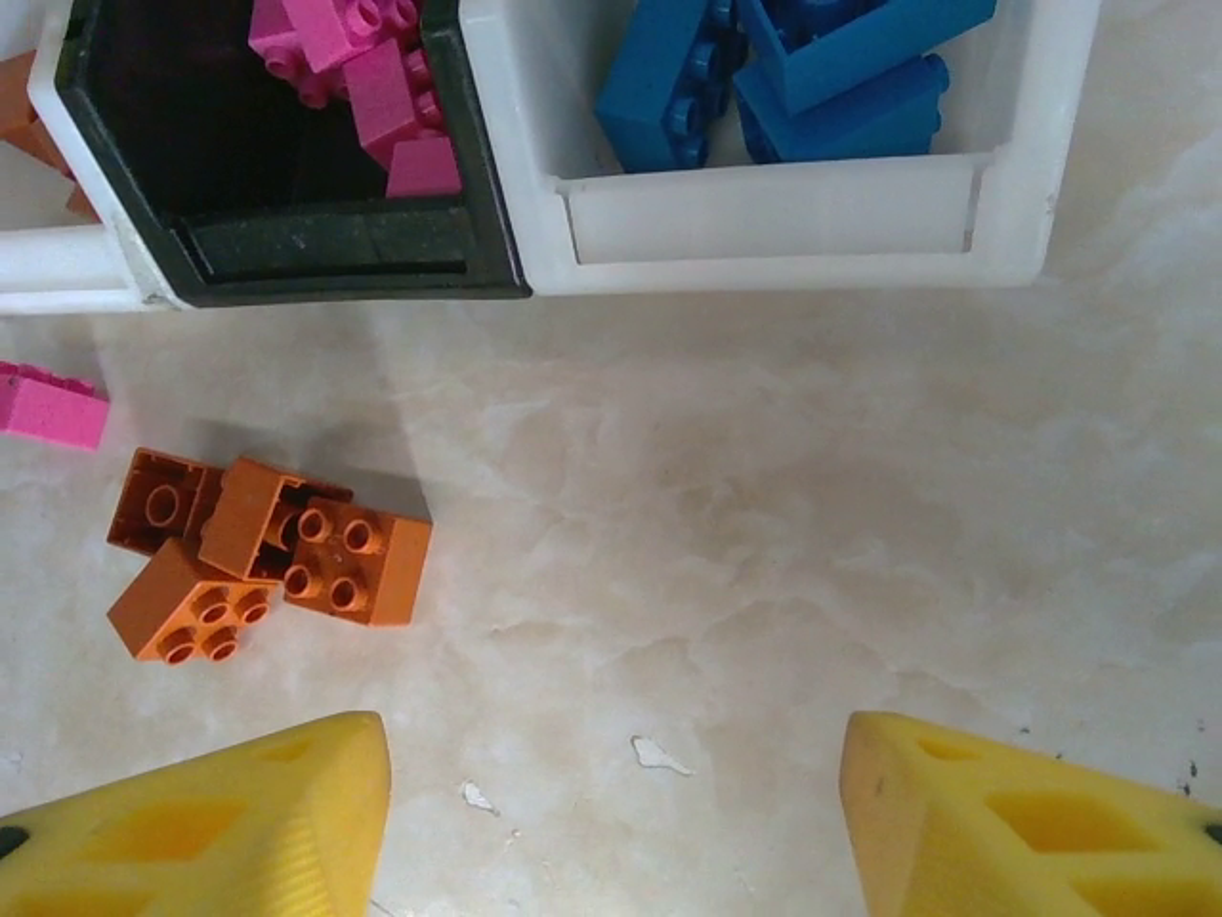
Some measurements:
Which is safer from a crop that removes the bottom part of the photo, the blue lego at (663, 94) or the orange brick at (358, 558)?
A) the blue lego
B) the orange brick
Answer: A
To bring the orange brick at (358, 558) into the middle of the view after focusing on the blue lego at (663, 94), should I tell the operator to pan left or right?
A) left
B) right
Answer: A
